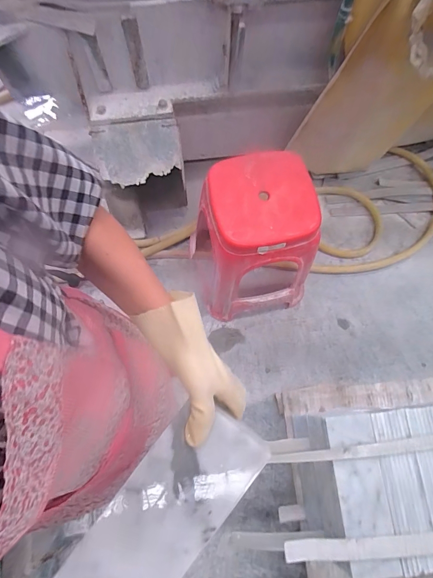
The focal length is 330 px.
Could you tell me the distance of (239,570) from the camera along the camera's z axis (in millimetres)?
976

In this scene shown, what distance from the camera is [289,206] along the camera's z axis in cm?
91.0

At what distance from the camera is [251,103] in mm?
1290

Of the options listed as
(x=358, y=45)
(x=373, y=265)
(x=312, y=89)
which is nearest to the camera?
(x=358, y=45)

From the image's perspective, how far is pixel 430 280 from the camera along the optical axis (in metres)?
1.340

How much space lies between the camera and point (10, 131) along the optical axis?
231 millimetres

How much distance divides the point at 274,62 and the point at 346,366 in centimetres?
108.6

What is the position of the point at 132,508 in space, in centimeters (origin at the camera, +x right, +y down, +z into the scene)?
(-8.5, 22.3, 32.3)

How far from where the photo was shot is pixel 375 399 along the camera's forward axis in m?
0.929

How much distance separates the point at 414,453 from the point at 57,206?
81.2cm

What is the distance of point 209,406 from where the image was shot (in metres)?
0.322

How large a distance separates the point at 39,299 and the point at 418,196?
1.639 metres

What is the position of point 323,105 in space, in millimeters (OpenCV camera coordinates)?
(359, -609, 1126)

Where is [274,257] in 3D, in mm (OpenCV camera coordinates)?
(160, -86, 912)

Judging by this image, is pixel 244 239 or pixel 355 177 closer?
pixel 244 239

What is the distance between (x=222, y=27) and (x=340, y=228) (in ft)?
2.781

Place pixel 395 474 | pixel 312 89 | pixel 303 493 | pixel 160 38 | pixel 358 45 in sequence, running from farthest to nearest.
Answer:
pixel 312 89 → pixel 160 38 → pixel 358 45 → pixel 303 493 → pixel 395 474

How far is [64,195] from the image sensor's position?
29.1cm

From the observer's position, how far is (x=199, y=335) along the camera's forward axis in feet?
1.143

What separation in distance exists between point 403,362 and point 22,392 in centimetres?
133.7

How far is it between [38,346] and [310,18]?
1.177 meters

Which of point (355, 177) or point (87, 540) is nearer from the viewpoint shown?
point (87, 540)
